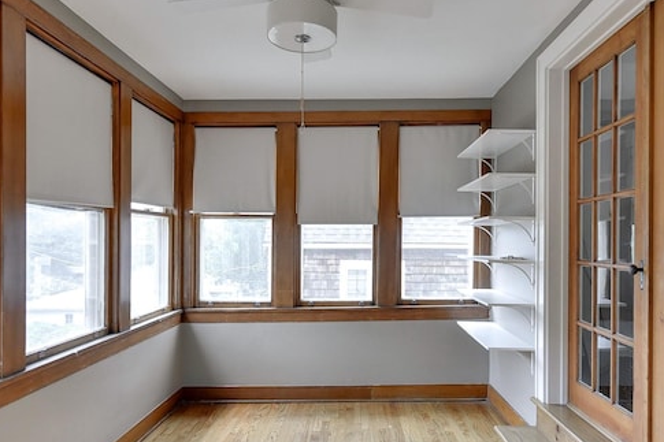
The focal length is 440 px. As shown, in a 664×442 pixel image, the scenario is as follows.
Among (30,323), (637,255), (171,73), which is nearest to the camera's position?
(637,255)

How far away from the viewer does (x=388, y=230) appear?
3761 mm

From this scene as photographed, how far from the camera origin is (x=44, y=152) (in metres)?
2.26

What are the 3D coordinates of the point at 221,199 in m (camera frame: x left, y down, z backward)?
(0.93, -0.18, -3.83)

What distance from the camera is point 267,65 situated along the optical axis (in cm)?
309

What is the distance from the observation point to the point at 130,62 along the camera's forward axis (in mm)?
3050

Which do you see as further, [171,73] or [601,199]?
[171,73]

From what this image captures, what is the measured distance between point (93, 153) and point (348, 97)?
197 centimetres

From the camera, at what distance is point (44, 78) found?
2.28 meters

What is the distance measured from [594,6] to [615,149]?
66 centimetres

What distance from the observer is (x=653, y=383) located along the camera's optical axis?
5.67 feet

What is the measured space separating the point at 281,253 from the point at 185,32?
183cm

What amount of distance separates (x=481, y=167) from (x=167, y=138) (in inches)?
101

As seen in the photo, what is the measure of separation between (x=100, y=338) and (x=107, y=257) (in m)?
0.50

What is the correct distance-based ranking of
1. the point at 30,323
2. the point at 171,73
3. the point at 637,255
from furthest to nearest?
the point at 171,73 → the point at 30,323 → the point at 637,255

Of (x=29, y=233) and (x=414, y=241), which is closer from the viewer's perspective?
(x=29, y=233)

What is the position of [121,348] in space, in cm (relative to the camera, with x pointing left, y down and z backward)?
(130, 80, -281)

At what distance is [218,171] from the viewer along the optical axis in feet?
12.7

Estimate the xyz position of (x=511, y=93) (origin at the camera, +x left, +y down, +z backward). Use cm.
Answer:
(-132, -93, -323)

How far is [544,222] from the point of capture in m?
2.52

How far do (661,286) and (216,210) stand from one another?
3146 mm

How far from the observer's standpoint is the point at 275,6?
6.11 feet

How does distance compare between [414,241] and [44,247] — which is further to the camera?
[414,241]
